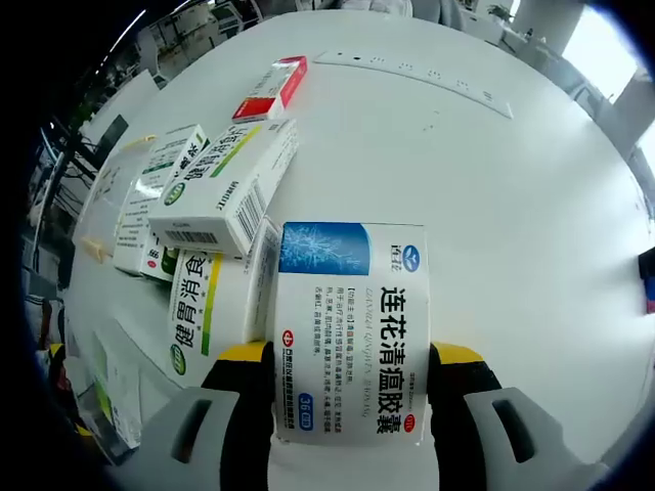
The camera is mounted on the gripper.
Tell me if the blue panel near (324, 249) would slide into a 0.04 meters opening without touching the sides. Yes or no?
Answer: yes
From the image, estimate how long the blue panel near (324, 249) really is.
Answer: 0.043 meters
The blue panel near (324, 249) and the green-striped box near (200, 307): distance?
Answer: 0.080 meters
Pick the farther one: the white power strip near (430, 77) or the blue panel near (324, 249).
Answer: the white power strip
